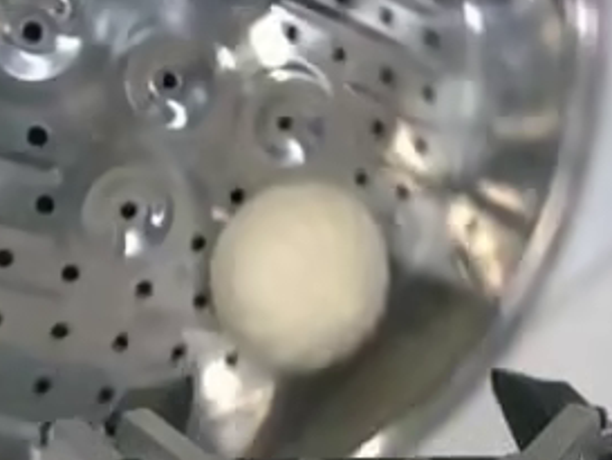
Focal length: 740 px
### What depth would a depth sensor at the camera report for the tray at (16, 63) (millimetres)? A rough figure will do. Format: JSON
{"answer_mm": 254}

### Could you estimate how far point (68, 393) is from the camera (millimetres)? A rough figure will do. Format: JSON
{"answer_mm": 291}

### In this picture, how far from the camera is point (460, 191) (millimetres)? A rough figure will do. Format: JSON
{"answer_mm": 322}

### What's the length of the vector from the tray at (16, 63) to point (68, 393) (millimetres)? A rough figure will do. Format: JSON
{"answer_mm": 127}

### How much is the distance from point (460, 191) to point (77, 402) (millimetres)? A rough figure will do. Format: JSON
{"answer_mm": 182}

